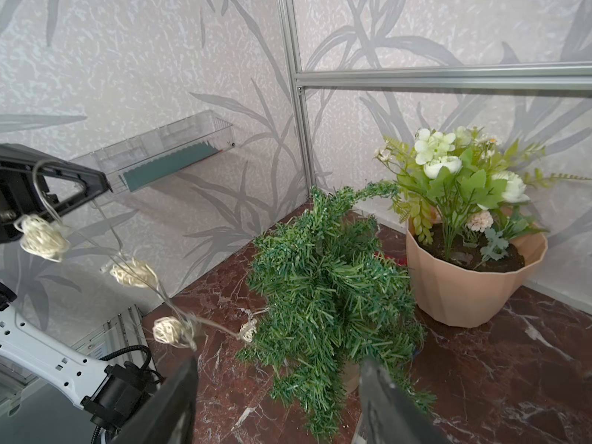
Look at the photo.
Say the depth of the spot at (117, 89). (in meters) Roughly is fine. 0.52 meters
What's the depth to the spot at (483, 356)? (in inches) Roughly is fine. 19 inches
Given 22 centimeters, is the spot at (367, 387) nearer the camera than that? yes
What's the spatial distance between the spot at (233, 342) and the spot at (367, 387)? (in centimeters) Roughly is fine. 56 centimeters
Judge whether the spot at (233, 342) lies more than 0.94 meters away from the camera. no
